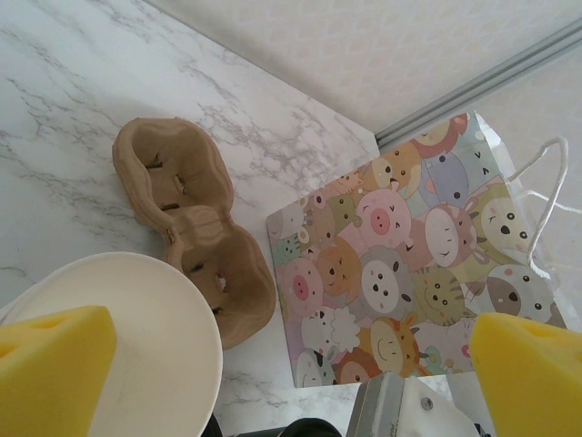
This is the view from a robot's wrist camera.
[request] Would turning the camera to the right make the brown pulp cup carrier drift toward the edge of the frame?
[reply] yes
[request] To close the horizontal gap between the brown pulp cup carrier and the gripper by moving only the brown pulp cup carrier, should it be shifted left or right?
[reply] right
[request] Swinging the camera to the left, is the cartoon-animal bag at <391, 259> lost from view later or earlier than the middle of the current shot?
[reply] earlier
